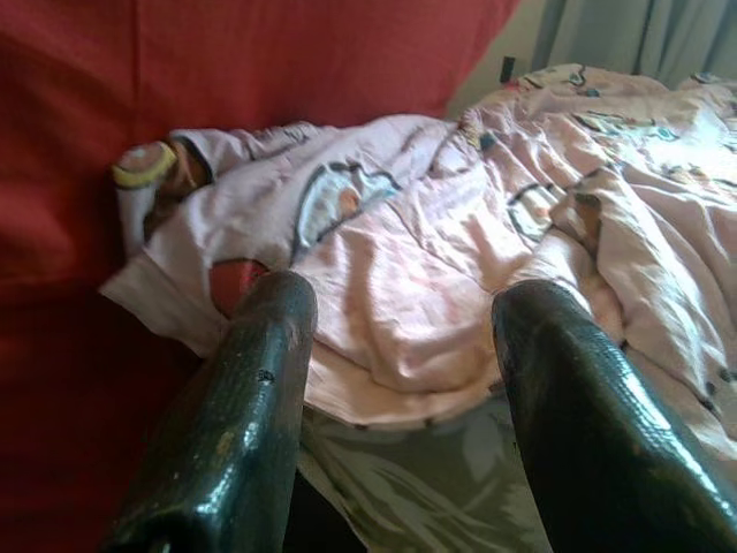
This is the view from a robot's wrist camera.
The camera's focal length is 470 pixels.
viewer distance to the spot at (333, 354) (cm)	37
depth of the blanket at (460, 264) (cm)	46
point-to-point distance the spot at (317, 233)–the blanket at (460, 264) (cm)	14
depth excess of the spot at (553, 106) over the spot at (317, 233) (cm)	54
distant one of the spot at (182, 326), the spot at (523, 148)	spot at (523, 148)
